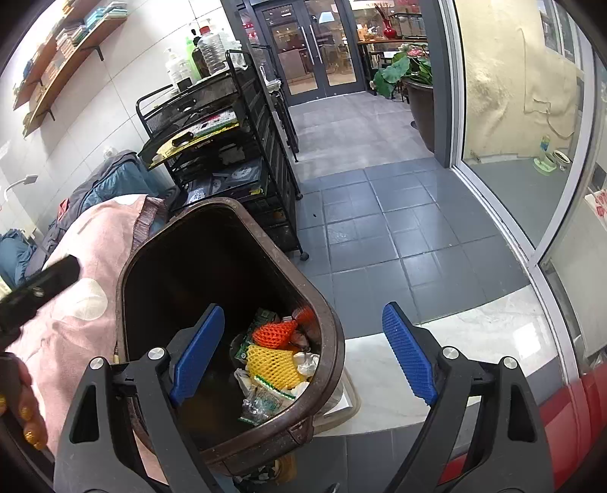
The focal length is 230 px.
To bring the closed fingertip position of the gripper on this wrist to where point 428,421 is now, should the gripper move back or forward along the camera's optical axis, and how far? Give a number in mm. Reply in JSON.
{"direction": "back", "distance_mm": 85}

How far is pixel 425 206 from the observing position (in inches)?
41.60

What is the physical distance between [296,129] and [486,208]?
92.14 inches

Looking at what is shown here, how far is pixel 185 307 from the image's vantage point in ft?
1.170

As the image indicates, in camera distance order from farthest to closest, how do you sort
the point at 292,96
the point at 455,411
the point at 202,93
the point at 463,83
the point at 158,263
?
the point at 292,96 → the point at 463,83 → the point at 202,93 → the point at 158,263 → the point at 455,411

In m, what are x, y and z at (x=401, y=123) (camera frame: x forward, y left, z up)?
(2.071, -1.023, 1.284)

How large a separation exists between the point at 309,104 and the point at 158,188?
316.1 centimetres

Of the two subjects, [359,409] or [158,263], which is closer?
[158,263]

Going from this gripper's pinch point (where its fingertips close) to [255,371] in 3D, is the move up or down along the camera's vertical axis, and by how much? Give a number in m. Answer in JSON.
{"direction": "down", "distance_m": 0.166}

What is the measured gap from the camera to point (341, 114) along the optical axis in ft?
8.674

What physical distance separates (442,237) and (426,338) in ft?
3.264

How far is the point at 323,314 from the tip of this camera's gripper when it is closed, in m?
0.032

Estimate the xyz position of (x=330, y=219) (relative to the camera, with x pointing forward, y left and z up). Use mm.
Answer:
(1184, -134, 136)

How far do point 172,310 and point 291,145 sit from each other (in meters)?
2.086

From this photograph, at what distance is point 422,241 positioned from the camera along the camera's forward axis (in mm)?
925

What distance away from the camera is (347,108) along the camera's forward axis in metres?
2.778

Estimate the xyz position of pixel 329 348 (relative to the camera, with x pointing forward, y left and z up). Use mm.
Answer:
(139, -16, -66)

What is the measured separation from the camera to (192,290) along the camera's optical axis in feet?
1.169

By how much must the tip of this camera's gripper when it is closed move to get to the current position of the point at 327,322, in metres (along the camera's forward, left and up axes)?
(0.023, -0.014, -0.016)

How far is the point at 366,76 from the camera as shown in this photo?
10.098ft

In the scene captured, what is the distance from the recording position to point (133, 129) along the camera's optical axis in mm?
939

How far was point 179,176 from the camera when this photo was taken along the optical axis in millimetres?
731

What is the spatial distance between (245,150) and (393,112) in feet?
8.170

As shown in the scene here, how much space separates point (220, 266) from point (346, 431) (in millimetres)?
592

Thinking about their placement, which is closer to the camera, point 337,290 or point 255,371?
point 255,371

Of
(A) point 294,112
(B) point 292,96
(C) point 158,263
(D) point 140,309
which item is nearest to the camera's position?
(D) point 140,309
